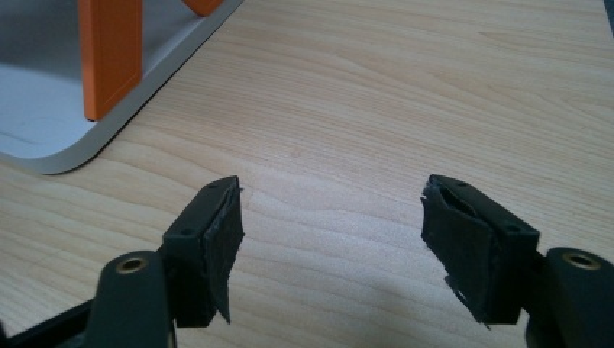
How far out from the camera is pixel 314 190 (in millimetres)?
149

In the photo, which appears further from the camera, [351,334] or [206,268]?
[351,334]

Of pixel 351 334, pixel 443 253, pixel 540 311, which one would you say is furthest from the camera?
pixel 351 334

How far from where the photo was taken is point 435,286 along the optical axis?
12.2 centimetres

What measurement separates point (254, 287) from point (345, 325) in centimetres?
3.8

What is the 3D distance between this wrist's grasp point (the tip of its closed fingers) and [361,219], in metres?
0.034

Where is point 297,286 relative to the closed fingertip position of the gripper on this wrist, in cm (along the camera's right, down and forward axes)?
(-1.2, 3.8, 1.2)

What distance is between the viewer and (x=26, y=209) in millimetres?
149

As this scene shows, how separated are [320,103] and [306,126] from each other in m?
0.020

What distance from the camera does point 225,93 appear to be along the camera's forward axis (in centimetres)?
19.1

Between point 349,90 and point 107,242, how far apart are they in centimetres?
14.7

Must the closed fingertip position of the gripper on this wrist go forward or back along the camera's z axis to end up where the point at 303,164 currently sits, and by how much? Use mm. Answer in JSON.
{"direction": "forward", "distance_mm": 46}

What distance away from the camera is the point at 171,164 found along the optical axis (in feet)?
0.529

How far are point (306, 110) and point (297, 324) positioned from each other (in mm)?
111

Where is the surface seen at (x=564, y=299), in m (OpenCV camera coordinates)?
(0.044, 0.021, 0.053)

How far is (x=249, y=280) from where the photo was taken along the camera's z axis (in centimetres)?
12.6

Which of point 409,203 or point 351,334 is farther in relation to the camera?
point 409,203

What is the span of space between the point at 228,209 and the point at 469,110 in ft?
0.500

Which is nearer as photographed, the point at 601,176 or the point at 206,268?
the point at 206,268

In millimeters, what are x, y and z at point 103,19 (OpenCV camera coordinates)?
(-96, -73, 148)

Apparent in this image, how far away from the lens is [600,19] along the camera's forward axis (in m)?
0.219

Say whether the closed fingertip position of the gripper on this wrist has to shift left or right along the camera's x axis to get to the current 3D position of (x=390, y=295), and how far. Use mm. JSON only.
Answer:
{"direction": "right", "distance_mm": 23}

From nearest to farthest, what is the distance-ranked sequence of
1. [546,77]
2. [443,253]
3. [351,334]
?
[443,253], [351,334], [546,77]

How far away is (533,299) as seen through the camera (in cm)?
6.3

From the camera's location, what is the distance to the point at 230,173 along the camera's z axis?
0.157 metres

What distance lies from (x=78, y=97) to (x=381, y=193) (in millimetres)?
172

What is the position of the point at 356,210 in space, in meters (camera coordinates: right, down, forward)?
(0.023, 0.017, 0.142)
